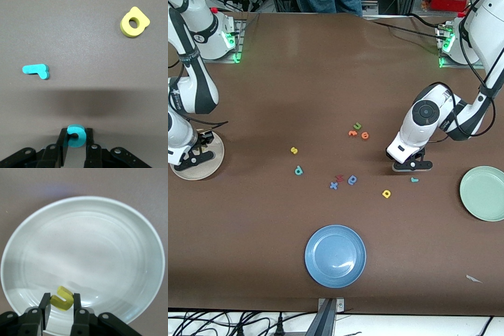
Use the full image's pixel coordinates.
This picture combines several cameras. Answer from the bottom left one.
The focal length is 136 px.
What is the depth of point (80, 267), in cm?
18.0
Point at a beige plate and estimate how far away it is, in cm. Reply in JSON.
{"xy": [98, 241], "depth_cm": 16.8}
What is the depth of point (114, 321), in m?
0.10
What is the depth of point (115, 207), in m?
0.14
